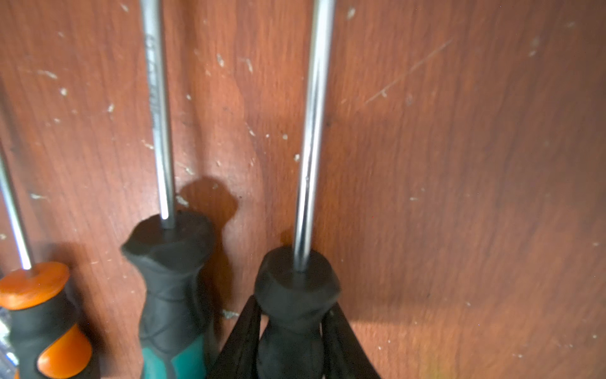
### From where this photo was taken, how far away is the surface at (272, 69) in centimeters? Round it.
~6 centimetres

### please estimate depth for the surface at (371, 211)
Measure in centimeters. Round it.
~8 centimetres

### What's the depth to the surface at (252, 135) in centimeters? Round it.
~7 centimetres

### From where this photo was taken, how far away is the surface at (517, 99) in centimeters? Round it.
~7 centimetres

